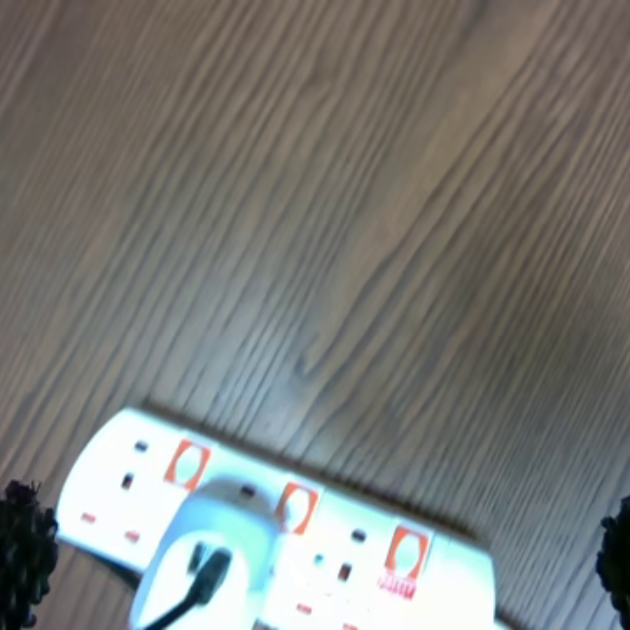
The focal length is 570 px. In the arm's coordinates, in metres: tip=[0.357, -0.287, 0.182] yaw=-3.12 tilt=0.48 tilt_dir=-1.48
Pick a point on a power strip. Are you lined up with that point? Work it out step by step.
Power strip: at (375, 569)
Going straight down, the gripper lands at: (355, 402)
Gap right in the picture ≈ 0.010 m
Gap up in the picture ≈ -0.071 m
Picture right, in the arm's axes = (cos(yaw), sin(yaw)) = (cos(-3.12), sin(-3.12)) = (-1.000, -0.022)
Picture up, in the arm's axes = (-sin(yaw), cos(yaw)) = (0.022, -1.000)
Move = gap right × picture right + gap up × picture up = 0.010 × (-1.000, -0.022) + (-0.071) × (0.022, -1.000) = (-0.012, 0.071) m
Target = tip + move = (0.357, -0.287) + (-0.012, 0.071) = (0.345, -0.216) m
Length of the move = √((-0.012)² + 0.071²) = 0.072 m
Lined up (within 0.02 m)? 0.072 ≥ 0.02, so no
